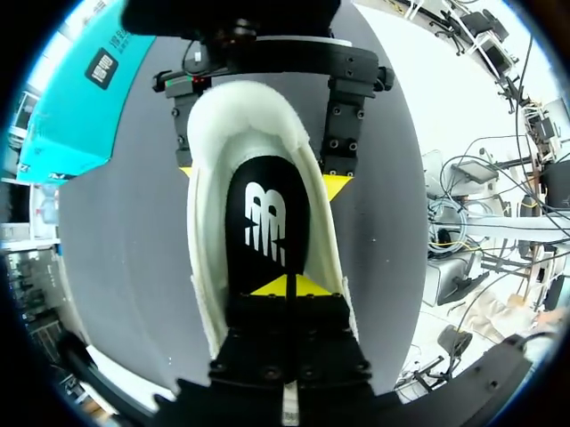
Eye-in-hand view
What's the depth to the black insole at x=267, y=218, in cm? A rough figure will do. Tell me briefly. Answer: 13 cm.
From the camera, how far is pixel x=306, y=228, in cm? A rough figure will do. Tell me briefly. Answer: Close to 13 cm.
Assess if pixel x=395, y=140 is at a larger distance from the camera than pixel x=333, y=312. (yes/no) Answer: yes
From the camera, how far is pixel x=443, y=241, in cm? A rough figure will do. Answer in a sentence. Answer: Its depth is about 74 cm.
What depth does the camera see pixel x=380, y=249 at, in cm? A rough figure will do. Tell me briefly. Answer: Somewhere near 17 cm.
does the camera sit more than 9 cm from pixel x=419, y=245
(yes/no) Answer: yes
